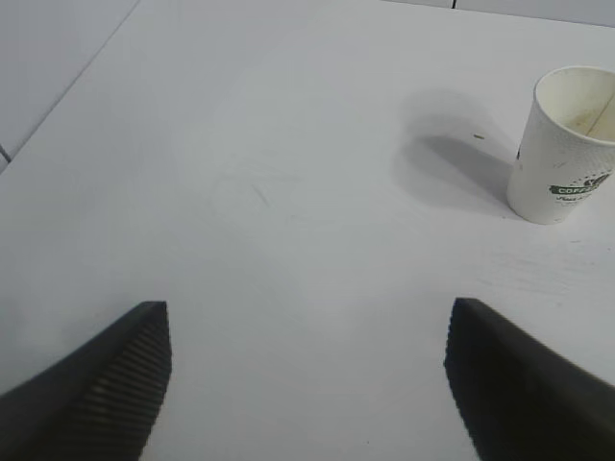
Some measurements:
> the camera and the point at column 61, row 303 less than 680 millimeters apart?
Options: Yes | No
Yes
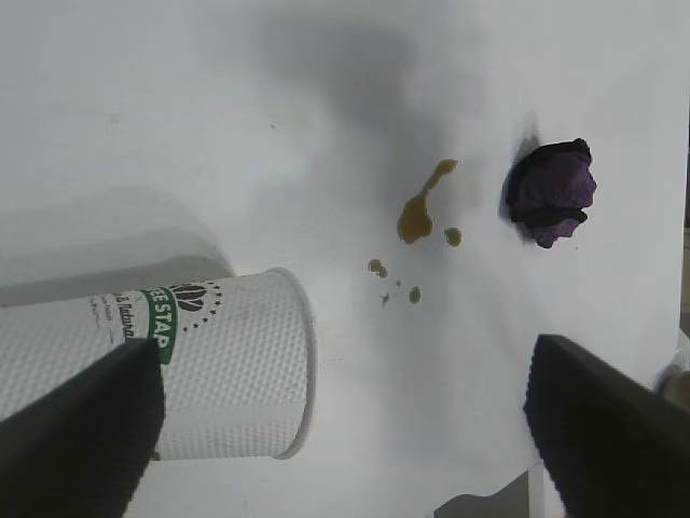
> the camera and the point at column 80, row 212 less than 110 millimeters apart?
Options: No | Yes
No
